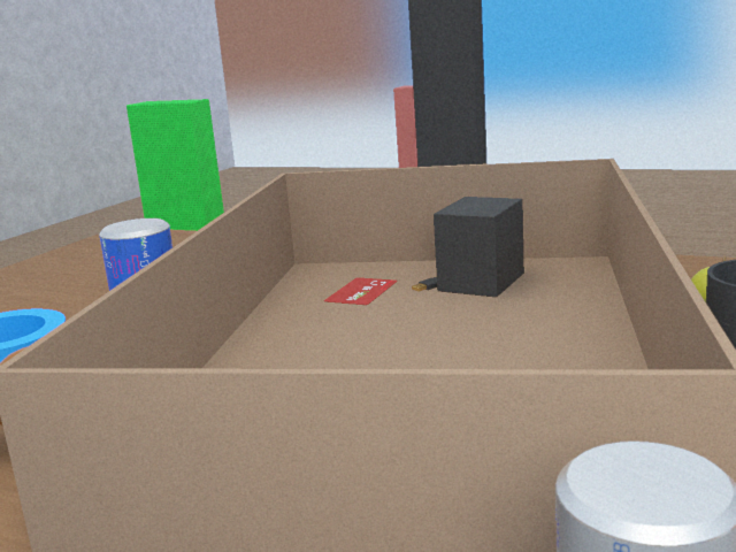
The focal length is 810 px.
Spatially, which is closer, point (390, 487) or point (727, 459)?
point (727, 459)

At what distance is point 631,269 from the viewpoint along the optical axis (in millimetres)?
758

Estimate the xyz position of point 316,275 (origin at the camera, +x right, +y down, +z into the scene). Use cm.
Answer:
(-6.2, -0.1, 99.1)

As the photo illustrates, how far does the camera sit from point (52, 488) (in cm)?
47.6

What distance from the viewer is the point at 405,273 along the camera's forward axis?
3.191 feet

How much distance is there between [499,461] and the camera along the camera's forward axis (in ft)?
1.375

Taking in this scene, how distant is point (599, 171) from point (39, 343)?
2.196 ft

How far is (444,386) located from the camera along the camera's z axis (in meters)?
0.412

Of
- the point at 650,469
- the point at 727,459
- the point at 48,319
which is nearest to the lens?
the point at 650,469

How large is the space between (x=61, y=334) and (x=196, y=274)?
8.70 inches

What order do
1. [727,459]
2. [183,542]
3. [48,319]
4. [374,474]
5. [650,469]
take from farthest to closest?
[48,319] → [183,542] → [374,474] → [727,459] → [650,469]

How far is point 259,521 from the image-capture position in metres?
0.457

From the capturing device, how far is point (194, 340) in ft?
2.385

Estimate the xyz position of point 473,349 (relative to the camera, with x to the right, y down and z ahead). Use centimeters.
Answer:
(9.5, 6.6, 73.6)

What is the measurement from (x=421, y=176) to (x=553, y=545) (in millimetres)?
615

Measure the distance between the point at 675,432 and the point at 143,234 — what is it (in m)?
0.524

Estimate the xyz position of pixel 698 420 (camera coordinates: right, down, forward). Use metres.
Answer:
(0.160, 0.070, 0.394)

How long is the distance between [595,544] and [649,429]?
0.130 metres

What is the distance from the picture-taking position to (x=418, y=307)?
853 millimetres

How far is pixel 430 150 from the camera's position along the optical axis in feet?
8.585

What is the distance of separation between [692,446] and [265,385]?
0.712 feet

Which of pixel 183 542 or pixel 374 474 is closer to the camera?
pixel 374 474
